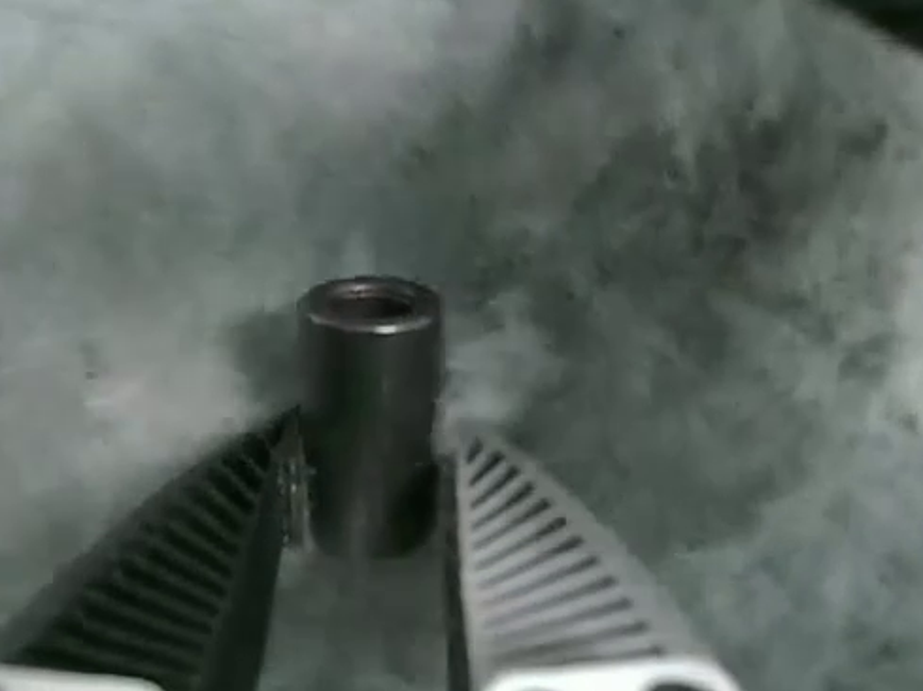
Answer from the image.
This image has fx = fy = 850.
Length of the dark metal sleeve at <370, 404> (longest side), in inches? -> About 1.5 inches, I think.
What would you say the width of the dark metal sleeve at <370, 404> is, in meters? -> About 0.018 meters.
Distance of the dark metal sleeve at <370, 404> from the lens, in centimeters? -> I'd estimate 11.2 centimeters.
